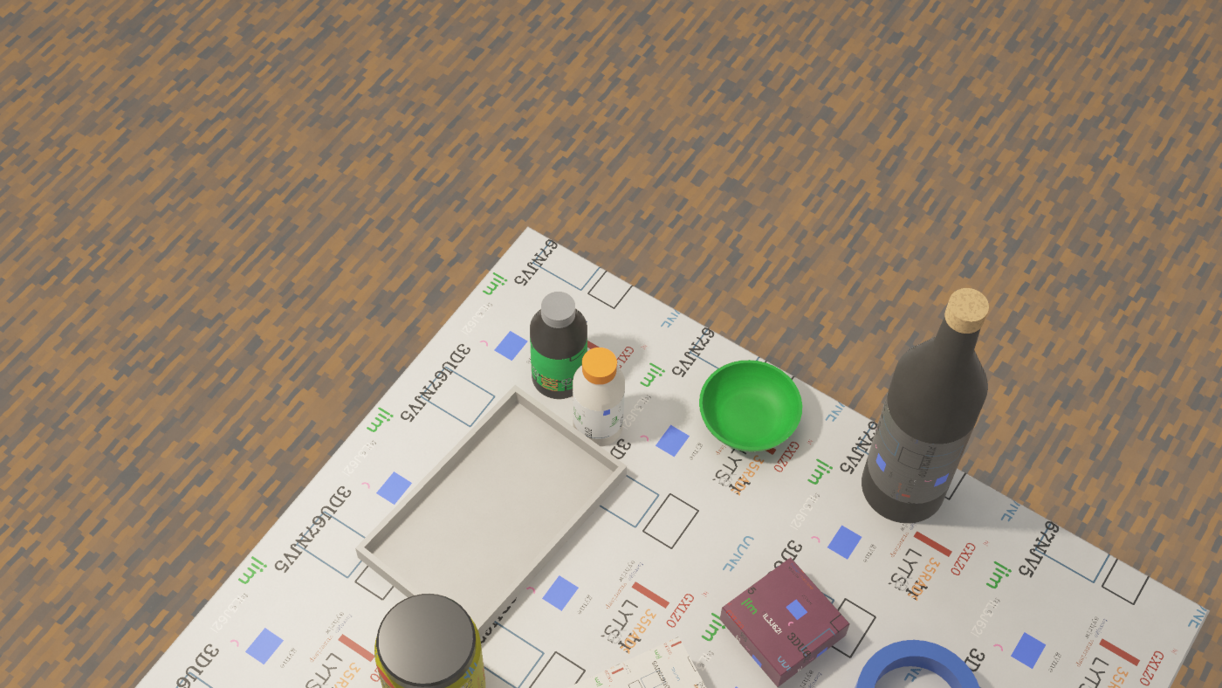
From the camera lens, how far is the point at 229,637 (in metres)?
1.461

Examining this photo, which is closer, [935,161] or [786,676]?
[786,676]

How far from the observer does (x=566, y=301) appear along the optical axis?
150.2 centimetres

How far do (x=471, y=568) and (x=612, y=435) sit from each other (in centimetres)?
17.6

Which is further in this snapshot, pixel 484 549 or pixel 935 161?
pixel 935 161

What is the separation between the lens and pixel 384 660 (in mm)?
1334

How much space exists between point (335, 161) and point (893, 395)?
1.519m

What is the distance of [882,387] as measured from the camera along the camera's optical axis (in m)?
2.523

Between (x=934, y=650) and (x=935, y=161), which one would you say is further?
(x=935, y=161)

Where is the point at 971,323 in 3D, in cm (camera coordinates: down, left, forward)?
(-1.5, -27.0, 128.6)

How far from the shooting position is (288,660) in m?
1.451

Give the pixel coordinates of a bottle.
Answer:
(557,345)

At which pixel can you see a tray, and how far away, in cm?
(493,509), 152.5 cm

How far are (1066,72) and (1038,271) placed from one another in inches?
16.15

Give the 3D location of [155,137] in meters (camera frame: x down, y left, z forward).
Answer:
(-0.329, 0.727, 2.739)

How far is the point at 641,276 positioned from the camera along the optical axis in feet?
8.588

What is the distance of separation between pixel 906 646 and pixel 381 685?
17.23 inches

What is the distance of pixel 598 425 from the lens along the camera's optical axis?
5.014 ft

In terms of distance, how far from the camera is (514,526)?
4.976 ft
